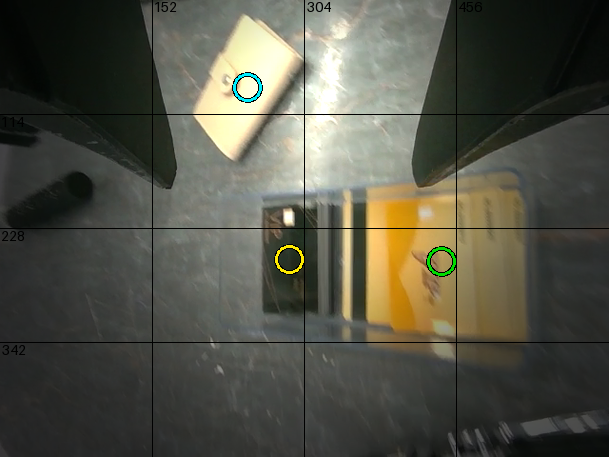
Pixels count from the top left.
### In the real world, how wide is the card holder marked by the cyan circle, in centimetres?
10.6 centimetres

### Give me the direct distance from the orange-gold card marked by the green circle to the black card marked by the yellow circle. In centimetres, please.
11.1 centimetres

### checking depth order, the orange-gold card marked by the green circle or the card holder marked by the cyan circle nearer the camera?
the orange-gold card

